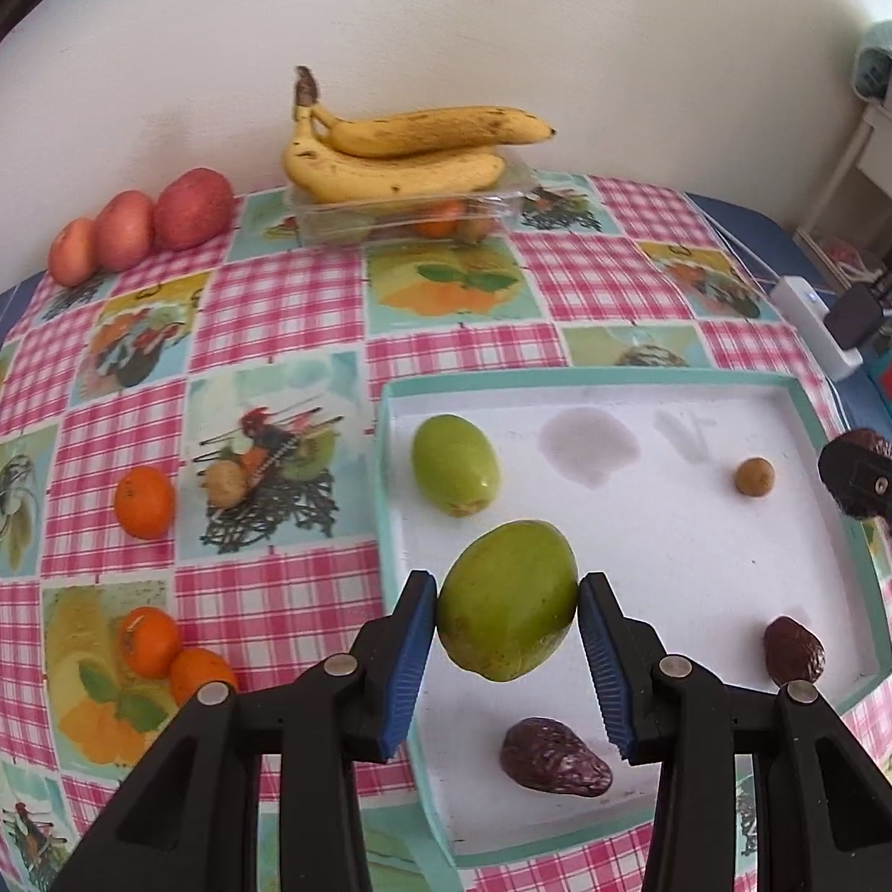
Is the green fruit at (x=508, y=600) more than 17 millimetres in width?

Yes

closest to cam between the small brown fruit at (x=793, y=651) and the green fruit at (x=508, y=600)?

green fruit

